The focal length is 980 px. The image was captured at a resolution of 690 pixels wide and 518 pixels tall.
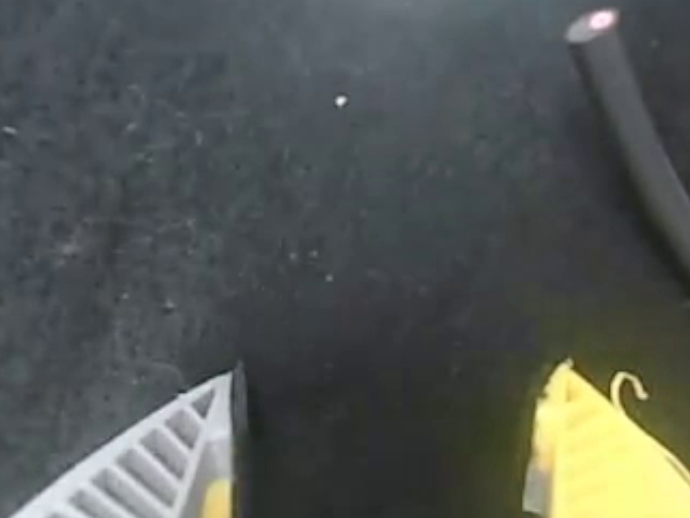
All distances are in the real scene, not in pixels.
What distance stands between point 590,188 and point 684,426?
1.26 inches

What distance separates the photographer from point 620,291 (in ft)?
0.38

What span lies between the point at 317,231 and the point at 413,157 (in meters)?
0.01

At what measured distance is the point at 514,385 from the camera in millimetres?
118

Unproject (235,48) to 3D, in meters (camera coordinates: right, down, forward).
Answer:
(-0.012, -0.023, 0.109)

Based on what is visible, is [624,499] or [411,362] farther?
[411,362]

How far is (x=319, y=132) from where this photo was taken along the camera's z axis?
111 mm

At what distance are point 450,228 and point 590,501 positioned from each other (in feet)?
0.11

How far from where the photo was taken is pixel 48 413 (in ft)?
0.38

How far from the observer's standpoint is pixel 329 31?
0.357ft

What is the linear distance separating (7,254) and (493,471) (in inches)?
2.51

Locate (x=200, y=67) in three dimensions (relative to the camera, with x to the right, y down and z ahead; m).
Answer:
(-0.016, -0.021, 0.109)

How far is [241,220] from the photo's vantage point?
113mm

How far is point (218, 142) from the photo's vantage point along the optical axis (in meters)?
0.11

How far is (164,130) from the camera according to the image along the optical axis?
111mm

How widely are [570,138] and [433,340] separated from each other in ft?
0.09

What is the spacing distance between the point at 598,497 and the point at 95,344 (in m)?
0.06

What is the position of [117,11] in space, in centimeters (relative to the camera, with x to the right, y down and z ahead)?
(-2.5, -2.7, 10.8)

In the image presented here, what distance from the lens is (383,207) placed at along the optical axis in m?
0.11
